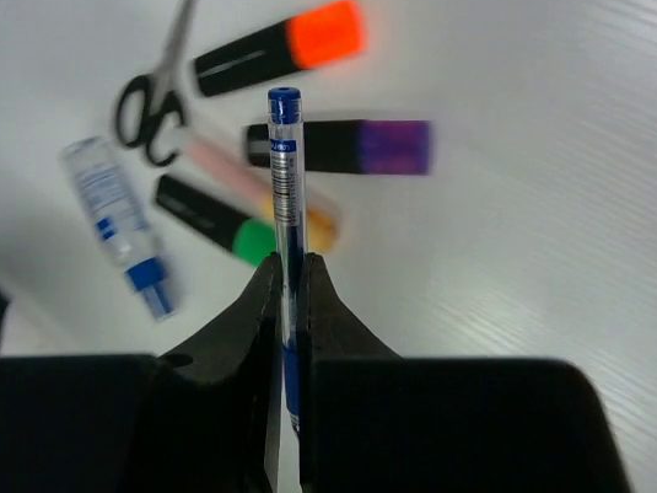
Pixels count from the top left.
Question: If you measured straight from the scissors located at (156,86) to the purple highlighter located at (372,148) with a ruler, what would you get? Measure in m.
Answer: 0.155

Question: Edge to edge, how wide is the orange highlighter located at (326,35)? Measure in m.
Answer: 0.025

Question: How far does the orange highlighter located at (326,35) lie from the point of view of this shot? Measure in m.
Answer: 0.235

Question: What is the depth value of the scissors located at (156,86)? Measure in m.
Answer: 0.308

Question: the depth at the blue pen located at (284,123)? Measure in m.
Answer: 0.121

